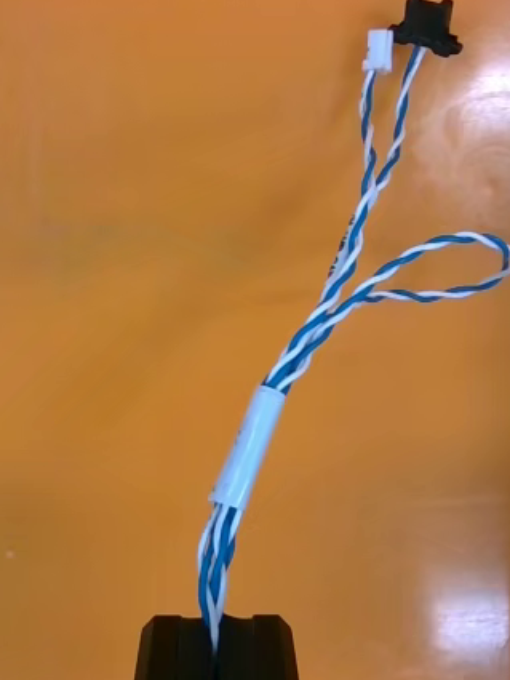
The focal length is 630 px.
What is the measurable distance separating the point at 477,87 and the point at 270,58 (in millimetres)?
46

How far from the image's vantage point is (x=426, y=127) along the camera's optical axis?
0.14 metres

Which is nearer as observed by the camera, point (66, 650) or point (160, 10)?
point (160, 10)

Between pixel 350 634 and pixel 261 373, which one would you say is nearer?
pixel 261 373

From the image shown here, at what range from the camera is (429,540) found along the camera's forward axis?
0.17 meters

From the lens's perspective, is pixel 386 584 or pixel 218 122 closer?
pixel 218 122

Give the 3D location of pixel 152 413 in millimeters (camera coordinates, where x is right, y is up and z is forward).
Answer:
(-25, -18, 151)

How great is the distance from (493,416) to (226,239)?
0.08 meters

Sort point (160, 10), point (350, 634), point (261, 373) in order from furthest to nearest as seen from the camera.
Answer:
1. point (350, 634)
2. point (261, 373)
3. point (160, 10)

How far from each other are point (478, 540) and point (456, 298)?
6.5cm

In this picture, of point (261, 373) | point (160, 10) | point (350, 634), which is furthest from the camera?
point (350, 634)

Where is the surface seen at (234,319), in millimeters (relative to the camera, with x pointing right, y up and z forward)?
(-5, 5, 147)

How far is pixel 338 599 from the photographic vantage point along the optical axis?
0.17 meters

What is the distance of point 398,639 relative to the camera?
0.17m

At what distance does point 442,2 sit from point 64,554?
0.510 feet

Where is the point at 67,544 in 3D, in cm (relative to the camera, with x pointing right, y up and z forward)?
(-4.7, -5.2, 15.8)

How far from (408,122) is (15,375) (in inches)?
4.19

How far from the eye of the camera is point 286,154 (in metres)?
0.14

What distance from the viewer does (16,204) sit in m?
0.14

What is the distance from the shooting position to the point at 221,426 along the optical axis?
15.4 centimetres

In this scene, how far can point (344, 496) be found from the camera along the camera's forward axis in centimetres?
16.2

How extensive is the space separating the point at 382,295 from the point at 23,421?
3.55 inches

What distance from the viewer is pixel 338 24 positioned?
5.24 inches
